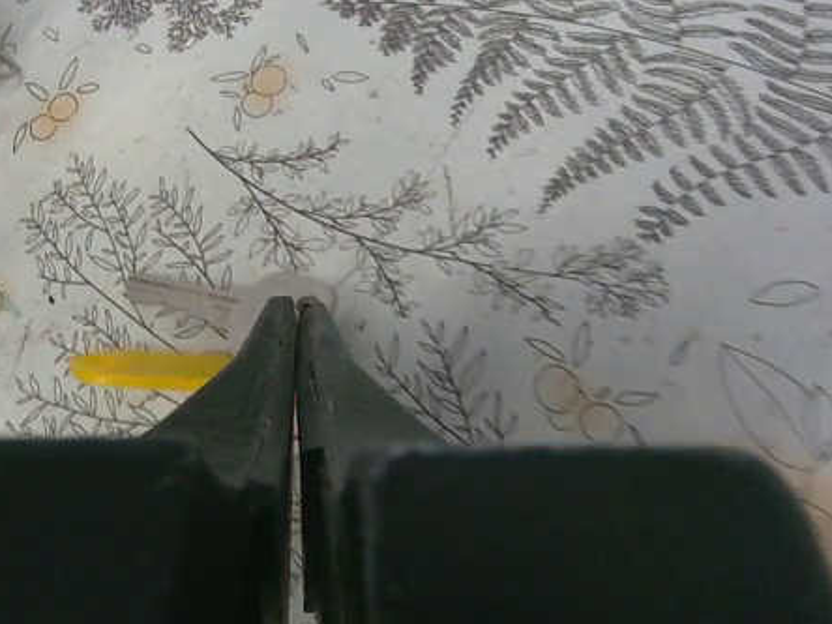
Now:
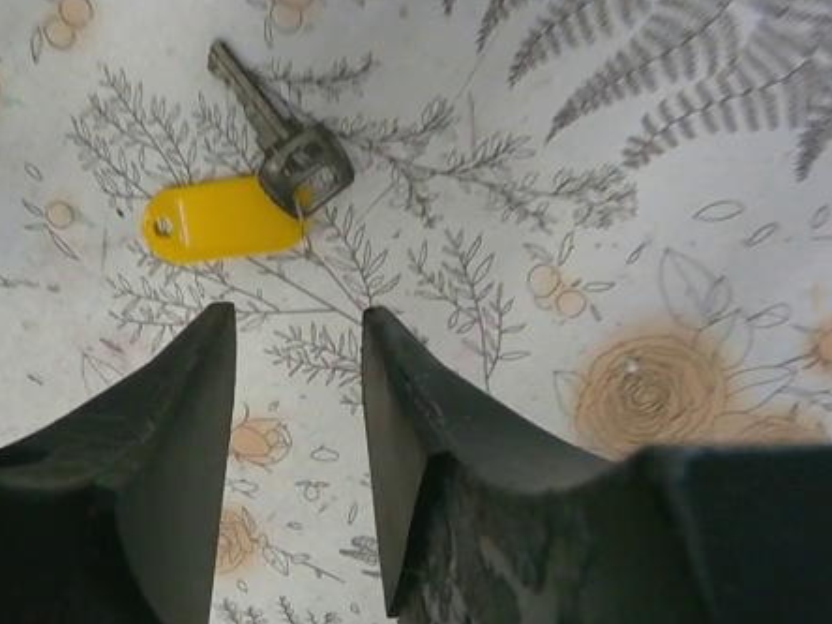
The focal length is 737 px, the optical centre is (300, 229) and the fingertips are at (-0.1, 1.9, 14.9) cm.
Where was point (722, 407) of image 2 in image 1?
out of view
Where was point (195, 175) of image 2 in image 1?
[140, 258]
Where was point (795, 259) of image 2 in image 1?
out of view
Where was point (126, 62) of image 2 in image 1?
[96, 150]
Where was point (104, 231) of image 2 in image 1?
[28, 321]
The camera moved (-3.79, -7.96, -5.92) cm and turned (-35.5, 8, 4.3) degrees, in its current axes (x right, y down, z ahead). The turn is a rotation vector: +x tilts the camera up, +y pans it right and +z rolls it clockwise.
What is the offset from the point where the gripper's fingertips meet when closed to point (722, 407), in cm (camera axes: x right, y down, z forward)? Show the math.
In image 1: out of view, so can't triangulate
Depth ≈ 20.9 cm
Right of the camera = (x − centre x) × depth ÷ focal length = (722 − 300) × 20.9 ÷ 737 = 12.0 cm
Down from the camera = (y − centre y) × depth ÷ focal length = (407 − 229) × 20.9 ÷ 737 = 5.0 cm
From the fingertips = (right, down, depth) − fingertips = (12.0, 5.0, 20.9) − (-0.1, 1.9, 14.9) = (12.1, 3.1, 6.0) cm
Between the fingers? no
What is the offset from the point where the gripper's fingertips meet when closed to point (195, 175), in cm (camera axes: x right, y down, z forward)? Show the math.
In image 1: (140, 258)
Lens distortion: small
With the camera's turn undone = (140, 258) rotated by (35.5, -8, -4.3) degrees = (-35, -244)
Disparity in y = -244 − 175 = -419 px
Pixels from centre = -244 − 229 = -473 px
Depth = (focal length × move down − pixels from centre × move ahead) ÷ disparity = (737 × (-7.96) − (-473) × (-5.92)) ÷ (-419) = (-5866.52 − 2800.16) ÷ (-419) = -8666.68 ÷ (-419) = 20.7 cm
Right of the camera = (x − centre x) × depth ÷ focal length = (195 − 300) × 20.7 ÷ 737 = -2.9 cm
Down from the camera = (y − centre y) × depth ÷ focal length = (175 − 229) × 20.7 ÷ 737 = -1.5 cm
From the fingertips = (right, down, depth) − fingertips = (-2.9, -1.5, 20.7) − (-0.1, 1.9, 14.9) = (-2.8, -3.4, 5.8) cm
Between the fingers? no
